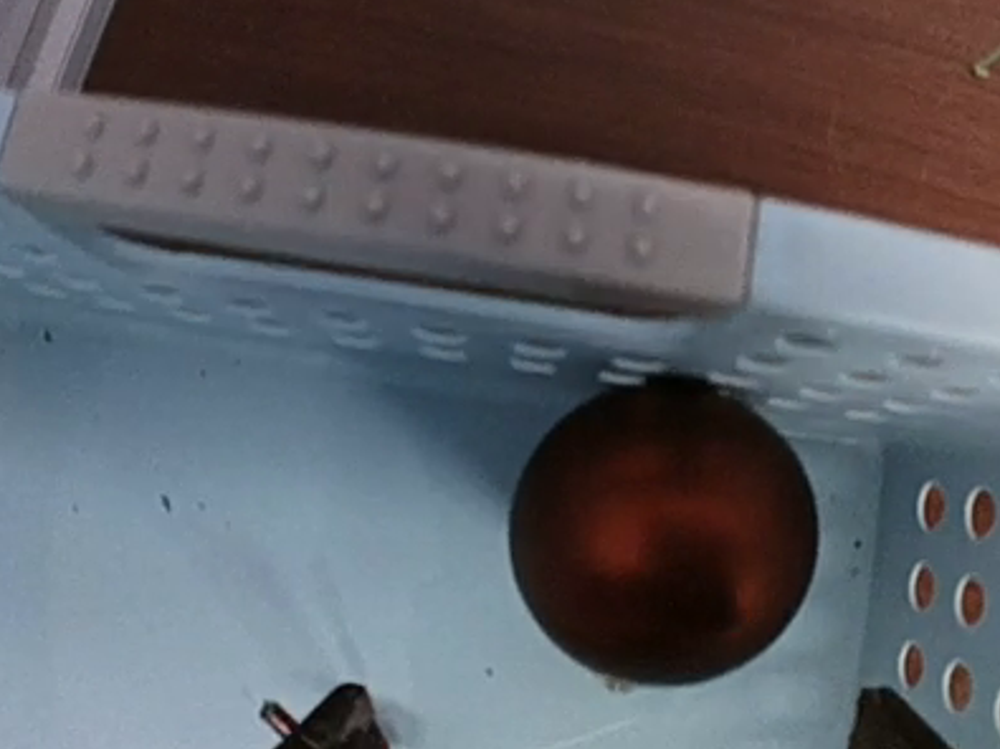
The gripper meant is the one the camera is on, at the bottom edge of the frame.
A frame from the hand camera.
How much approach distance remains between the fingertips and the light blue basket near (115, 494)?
50 millimetres
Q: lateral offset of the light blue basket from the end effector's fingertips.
left by 96 millimetres
